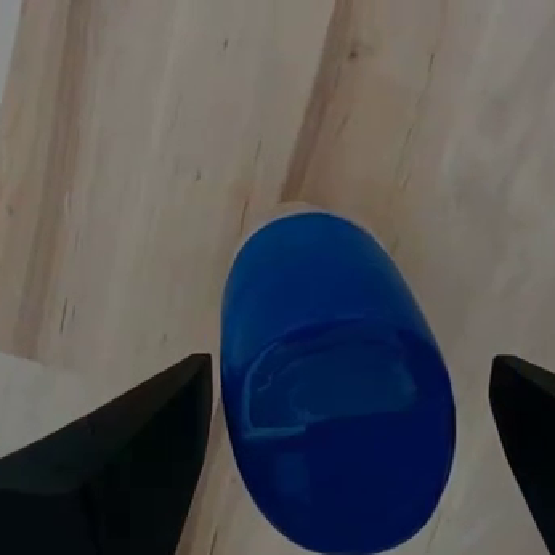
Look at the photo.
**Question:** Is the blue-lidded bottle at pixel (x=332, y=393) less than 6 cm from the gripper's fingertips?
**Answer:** Yes.

